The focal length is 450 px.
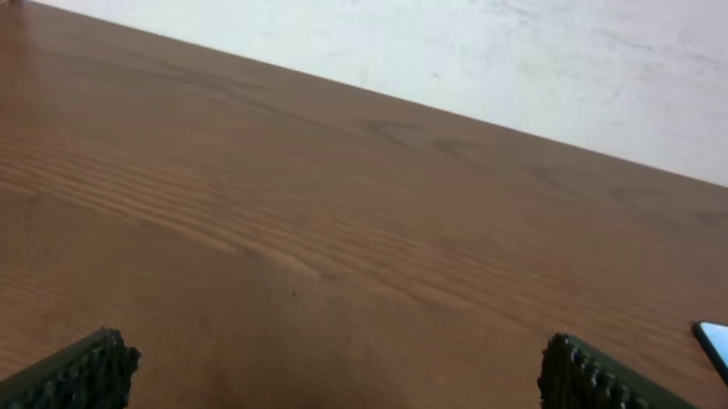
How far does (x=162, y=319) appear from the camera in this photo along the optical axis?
0.261m

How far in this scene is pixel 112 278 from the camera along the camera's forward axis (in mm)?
273

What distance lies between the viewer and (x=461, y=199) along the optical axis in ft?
1.450

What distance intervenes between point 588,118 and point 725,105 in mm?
150

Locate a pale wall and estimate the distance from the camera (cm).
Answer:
(518,29), 53.3 cm

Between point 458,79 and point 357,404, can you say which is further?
point 458,79

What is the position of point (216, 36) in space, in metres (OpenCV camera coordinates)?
(-0.195, -0.221, 0.581)

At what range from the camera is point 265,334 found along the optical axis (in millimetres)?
270

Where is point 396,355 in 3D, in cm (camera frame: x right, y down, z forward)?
(1.9, 9.3, 28.3)

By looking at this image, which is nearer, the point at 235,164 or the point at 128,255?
the point at 128,255

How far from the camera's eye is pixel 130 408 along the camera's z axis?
0.218 m

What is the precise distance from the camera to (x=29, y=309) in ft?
0.798

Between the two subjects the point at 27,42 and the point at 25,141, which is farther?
the point at 27,42

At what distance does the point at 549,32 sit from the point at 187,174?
433 mm

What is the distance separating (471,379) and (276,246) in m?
0.159

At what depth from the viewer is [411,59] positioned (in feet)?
1.861

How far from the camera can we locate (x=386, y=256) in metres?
0.352

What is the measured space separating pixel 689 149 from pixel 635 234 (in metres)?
0.210
